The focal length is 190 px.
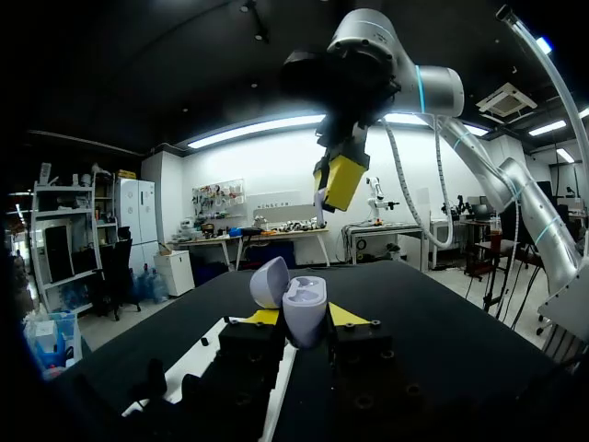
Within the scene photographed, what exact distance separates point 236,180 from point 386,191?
254.8cm

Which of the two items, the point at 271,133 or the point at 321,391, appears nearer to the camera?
the point at 321,391

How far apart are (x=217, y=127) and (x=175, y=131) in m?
1.05

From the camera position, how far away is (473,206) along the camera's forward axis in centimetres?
218.9

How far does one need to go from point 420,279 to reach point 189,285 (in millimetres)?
2934

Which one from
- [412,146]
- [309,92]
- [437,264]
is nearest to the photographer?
[309,92]

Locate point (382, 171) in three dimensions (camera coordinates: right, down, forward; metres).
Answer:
(1.227, -0.995, 2.948)

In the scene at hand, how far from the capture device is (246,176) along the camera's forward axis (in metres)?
3.18

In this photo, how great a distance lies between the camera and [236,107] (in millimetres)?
2687

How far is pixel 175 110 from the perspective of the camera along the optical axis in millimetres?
2442

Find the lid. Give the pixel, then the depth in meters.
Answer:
(268, 281), 0.098 meters

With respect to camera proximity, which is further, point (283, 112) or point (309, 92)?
point (283, 112)

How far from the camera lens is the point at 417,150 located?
2.87m

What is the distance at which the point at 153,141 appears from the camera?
2677mm

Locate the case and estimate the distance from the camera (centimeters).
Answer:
(304, 312), 8.9 centimeters

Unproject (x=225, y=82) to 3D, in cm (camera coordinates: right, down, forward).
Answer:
(-133.5, -239.9, 221.6)

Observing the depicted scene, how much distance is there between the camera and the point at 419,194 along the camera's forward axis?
2671 millimetres

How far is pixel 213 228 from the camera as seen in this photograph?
3236 mm

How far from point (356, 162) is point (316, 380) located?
0.23 m
